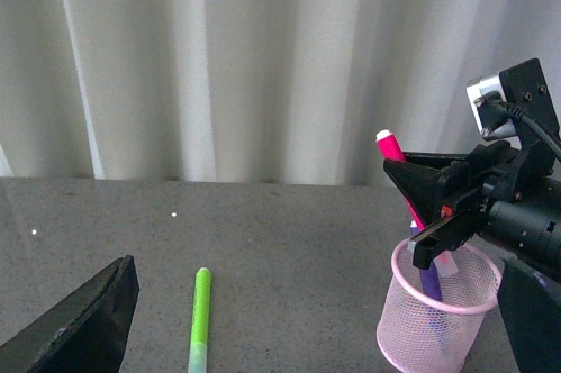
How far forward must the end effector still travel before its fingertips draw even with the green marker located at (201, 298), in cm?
25.4 cm.
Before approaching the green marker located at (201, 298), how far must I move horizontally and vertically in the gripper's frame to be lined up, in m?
Left: 0.080 m, then down: 0.257 m.
